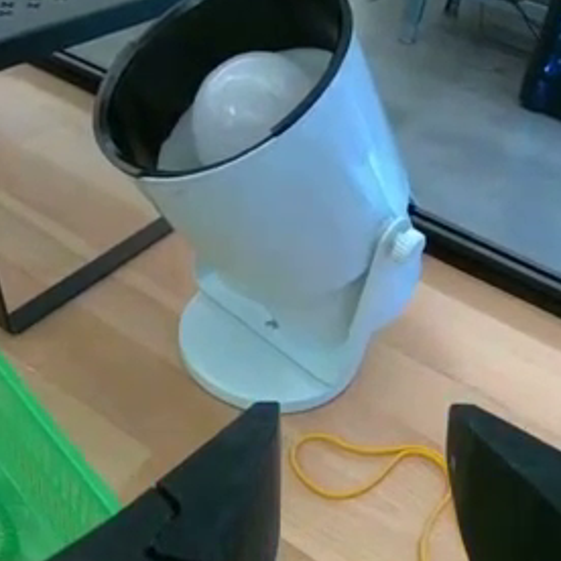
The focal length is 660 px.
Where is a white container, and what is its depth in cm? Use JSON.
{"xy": [271, 190], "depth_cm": 23.6}
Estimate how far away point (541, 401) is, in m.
0.380
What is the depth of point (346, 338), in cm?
32.7
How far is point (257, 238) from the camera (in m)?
0.259
